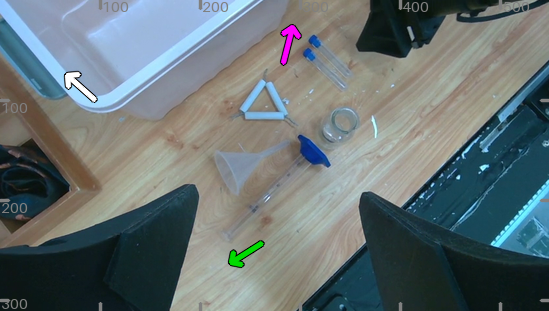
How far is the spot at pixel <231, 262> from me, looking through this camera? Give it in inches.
14.8 inches
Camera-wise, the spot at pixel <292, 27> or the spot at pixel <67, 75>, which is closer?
The spot at pixel <67, 75>
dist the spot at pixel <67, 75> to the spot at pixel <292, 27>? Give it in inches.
12.0 inches
